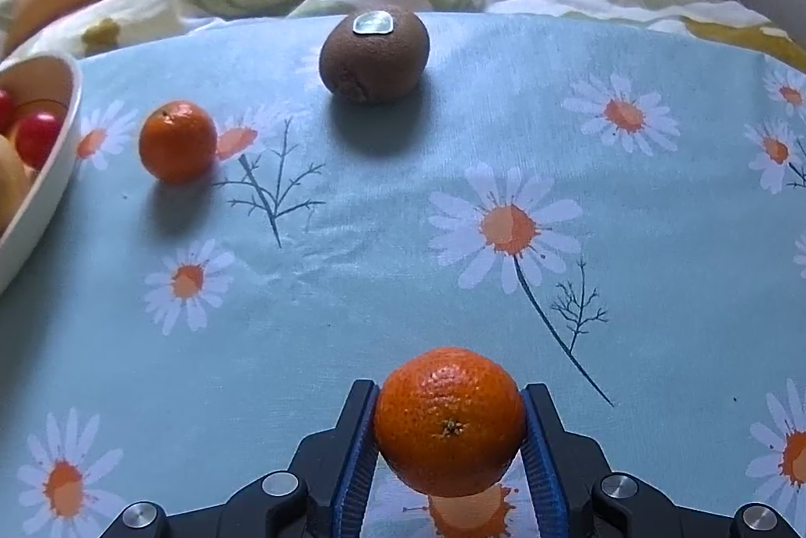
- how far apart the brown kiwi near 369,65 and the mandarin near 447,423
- 15.8 cm
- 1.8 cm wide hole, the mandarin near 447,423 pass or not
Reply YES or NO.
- NO
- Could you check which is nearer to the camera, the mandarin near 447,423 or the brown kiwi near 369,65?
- The mandarin
